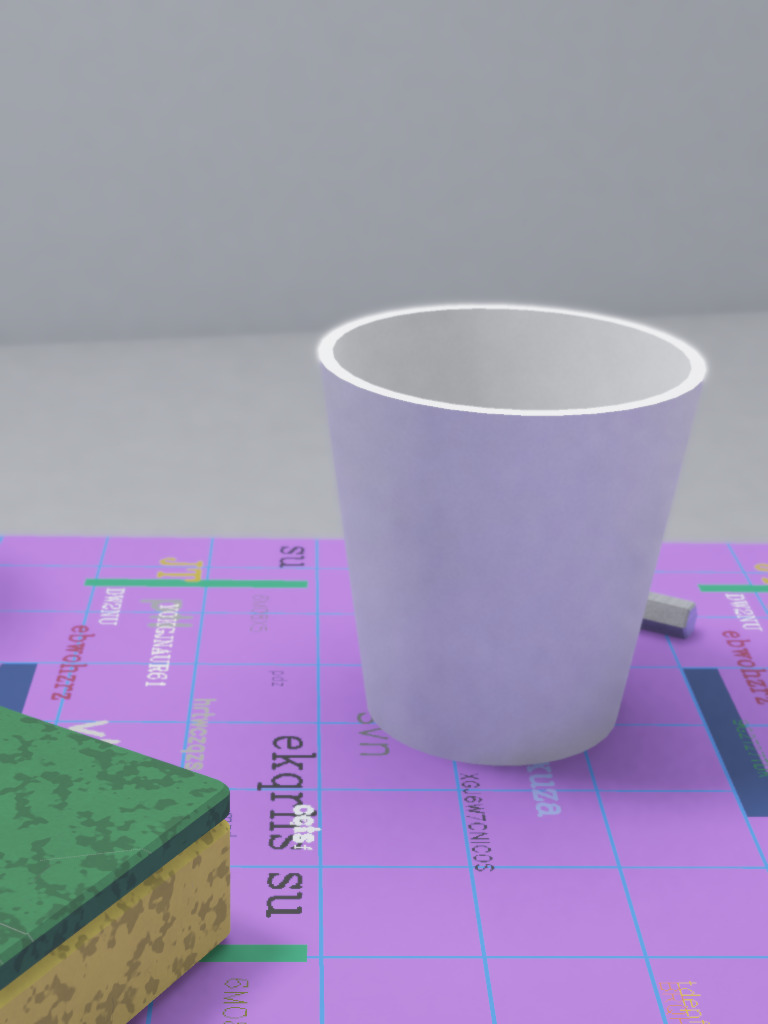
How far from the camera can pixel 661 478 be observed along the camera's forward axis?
13.84 inches

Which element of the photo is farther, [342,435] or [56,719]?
[56,719]

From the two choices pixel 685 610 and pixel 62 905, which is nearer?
pixel 62 905

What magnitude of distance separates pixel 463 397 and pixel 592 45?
9.158 ft

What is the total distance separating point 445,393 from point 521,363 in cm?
1.9

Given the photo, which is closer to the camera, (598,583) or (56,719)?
(598,583)

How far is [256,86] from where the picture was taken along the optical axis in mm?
2938

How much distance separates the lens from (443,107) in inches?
119.42

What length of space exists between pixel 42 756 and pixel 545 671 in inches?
4.19

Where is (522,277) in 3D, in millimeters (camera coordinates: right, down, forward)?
(249, -422, 3184)

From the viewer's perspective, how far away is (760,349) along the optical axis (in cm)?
309.6

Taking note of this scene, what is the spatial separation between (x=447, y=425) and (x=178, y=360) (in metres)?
2.64

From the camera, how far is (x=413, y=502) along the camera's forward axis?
0.34 m

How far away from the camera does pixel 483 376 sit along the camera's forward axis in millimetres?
404

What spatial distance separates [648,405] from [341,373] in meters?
0.06

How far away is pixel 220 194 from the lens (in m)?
2.99

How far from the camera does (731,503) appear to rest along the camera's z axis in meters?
2.39

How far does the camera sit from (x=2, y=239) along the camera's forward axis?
2921mm

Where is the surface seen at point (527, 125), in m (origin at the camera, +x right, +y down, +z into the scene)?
(0.250, -0.674, 3.084)

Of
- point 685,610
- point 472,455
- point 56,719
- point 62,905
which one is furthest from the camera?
point 685,610

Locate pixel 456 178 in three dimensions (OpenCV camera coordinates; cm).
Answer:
(12.6, -58.2, 308.5)

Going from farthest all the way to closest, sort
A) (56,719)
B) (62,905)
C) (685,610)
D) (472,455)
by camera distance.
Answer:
(685,610), (56,719), (472,455), (62,905)

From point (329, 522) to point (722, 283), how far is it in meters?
1.31
